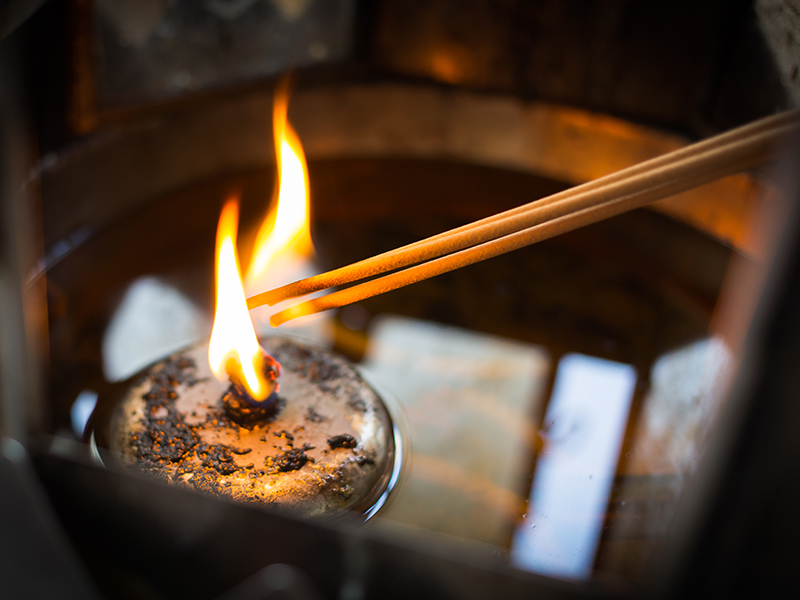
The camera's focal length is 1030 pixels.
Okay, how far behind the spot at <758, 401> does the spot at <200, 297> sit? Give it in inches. Something like 6.8 inches.
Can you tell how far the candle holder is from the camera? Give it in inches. It's about 9.7 inches away.
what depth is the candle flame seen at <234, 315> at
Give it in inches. 9.8 inches from the camera.
